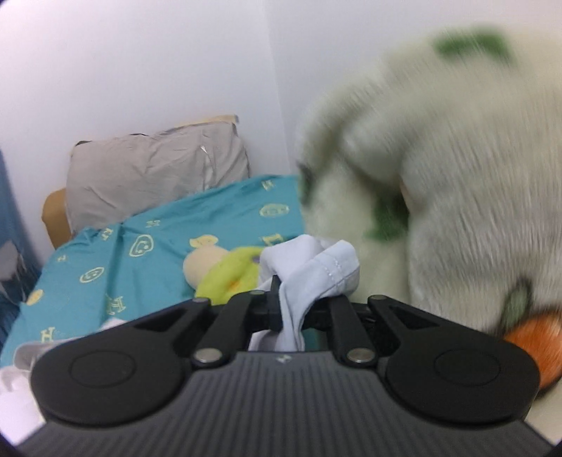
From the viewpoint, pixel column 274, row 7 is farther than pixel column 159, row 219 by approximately 23.0 centimeters.
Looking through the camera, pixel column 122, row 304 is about 38.7 centimeters away.
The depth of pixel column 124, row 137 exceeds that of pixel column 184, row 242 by 25.5 centimeters.
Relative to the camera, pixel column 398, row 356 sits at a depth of 5.4 centimeters.
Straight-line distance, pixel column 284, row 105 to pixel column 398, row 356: 128.2 centimeters.
